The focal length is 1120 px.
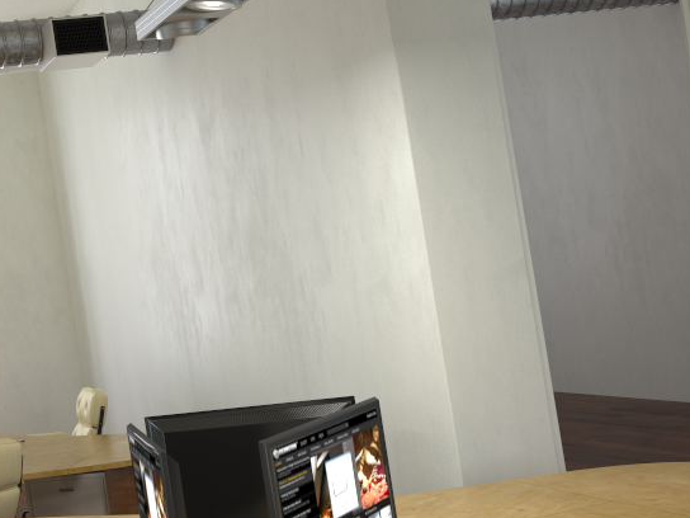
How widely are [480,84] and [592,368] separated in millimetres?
6795

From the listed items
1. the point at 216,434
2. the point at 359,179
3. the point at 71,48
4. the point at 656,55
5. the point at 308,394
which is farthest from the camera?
the point at 656,55

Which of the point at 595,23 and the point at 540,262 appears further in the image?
the point at 540,262

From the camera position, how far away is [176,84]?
8.27 meters

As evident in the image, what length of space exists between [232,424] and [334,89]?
2575mm

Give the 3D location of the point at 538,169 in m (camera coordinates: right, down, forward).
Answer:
(1.92, -0.92, 12.47)

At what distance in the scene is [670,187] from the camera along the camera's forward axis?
11.0 meters

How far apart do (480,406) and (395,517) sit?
5.79ft

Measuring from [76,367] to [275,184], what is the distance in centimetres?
554

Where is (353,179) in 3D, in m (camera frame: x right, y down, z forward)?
(0.03, -0.43, 6.23)

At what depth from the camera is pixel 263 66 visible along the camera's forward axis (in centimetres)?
698

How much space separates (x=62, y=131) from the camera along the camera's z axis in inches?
441

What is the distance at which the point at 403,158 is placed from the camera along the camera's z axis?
18.9ft

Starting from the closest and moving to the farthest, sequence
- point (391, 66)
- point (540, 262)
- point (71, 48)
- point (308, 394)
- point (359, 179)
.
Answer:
point (391, 66), point (359, 179), point (308, 394), point (71, 48), point (540, 262)

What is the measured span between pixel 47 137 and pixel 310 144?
19.6 ft

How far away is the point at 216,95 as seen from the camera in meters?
7.66

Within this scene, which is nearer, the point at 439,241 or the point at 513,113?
the point at 439,241

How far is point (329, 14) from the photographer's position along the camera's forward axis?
621 centimetres

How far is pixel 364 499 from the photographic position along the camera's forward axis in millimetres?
3929

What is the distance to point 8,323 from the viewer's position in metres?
11.5

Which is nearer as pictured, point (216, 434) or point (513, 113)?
point (216, 434)

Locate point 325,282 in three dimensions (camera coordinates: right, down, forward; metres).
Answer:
(-0.12, 0.14, 6.67)

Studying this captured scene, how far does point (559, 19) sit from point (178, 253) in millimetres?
5114
